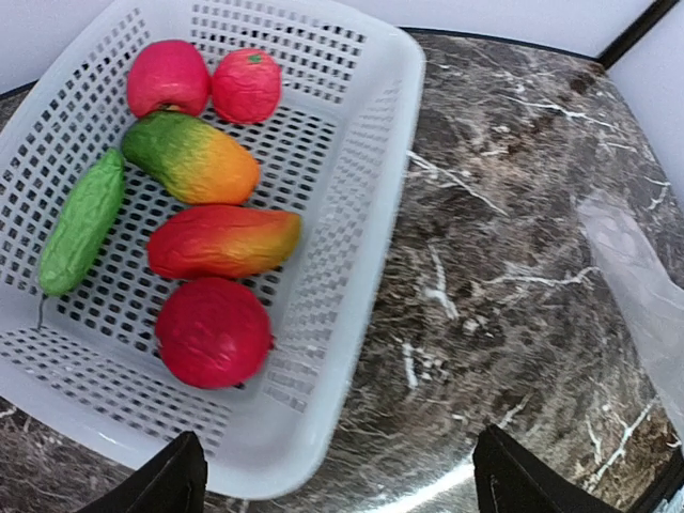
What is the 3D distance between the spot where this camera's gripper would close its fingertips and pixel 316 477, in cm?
19.5

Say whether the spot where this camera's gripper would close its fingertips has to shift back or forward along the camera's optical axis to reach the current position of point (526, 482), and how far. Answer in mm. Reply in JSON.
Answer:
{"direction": "back", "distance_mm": 31}

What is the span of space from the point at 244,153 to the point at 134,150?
87mm

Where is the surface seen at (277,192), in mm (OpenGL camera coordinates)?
(-47, 55, -304)

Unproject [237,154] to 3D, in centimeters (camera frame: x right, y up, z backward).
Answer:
(-6.9, 7.6, -25.5)

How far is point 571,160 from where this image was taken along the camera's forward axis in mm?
421

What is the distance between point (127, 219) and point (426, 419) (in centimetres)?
29.9

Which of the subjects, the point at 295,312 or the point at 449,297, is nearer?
the point at 295,312

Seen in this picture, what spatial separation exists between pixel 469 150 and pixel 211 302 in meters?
0.317

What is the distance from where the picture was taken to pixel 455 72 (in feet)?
1.369

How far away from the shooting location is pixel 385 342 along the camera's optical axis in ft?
0.961

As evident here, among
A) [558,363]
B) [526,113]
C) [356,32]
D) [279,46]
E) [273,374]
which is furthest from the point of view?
[526,113]

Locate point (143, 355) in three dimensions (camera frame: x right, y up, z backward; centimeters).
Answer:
(-14.2, -7.3, -24.3)

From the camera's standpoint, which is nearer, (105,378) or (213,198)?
(105,378)

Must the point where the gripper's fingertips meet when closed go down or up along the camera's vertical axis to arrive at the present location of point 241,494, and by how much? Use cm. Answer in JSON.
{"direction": "down", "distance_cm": 6.0}

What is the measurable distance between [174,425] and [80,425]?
0.054 meters

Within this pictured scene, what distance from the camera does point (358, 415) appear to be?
270mm

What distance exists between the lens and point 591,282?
1.199 ft

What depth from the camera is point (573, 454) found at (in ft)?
0.972

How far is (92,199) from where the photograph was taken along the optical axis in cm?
23.0

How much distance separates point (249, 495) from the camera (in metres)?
0.149

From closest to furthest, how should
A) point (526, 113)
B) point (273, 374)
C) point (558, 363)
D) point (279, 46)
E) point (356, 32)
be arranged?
point (273, 374)
point (356, 32)
point (279, 46)
point (558, 363)
point (526, 113)

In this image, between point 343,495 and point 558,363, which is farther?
point 558,363

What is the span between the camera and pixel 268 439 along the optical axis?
0.603 feet

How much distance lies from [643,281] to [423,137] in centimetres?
38.3

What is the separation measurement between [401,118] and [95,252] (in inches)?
9.61

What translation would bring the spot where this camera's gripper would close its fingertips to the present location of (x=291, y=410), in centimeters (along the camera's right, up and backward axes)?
(-2.5, -3.0, -9.7)
